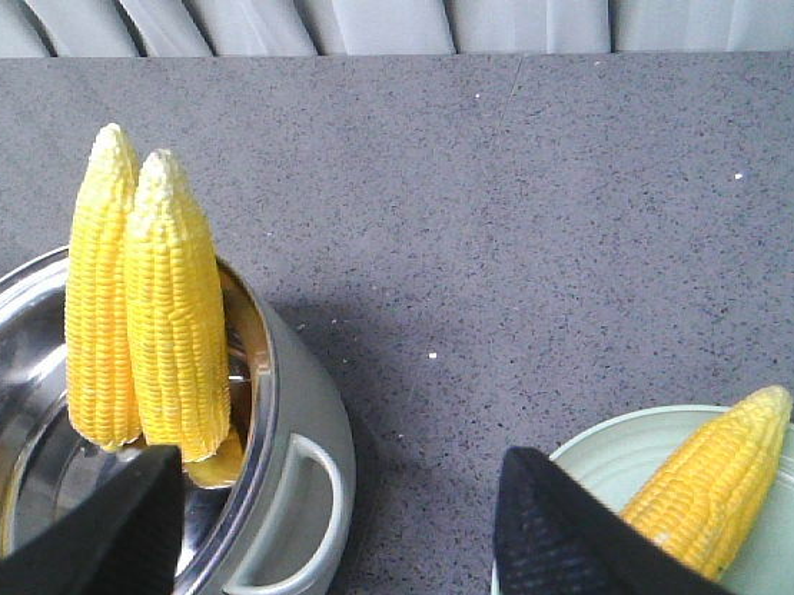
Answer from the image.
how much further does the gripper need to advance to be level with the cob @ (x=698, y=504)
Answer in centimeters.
16.4 centimeters
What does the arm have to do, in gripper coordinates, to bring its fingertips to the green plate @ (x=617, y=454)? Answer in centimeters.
right: 14.6 centimeters, down: 12.8 centimeters and forward: 22.1 centimeters
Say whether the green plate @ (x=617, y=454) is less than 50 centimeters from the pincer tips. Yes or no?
yes
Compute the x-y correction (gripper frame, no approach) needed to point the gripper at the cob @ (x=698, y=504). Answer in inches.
right: 6.3 inches and down: 4.6 inches
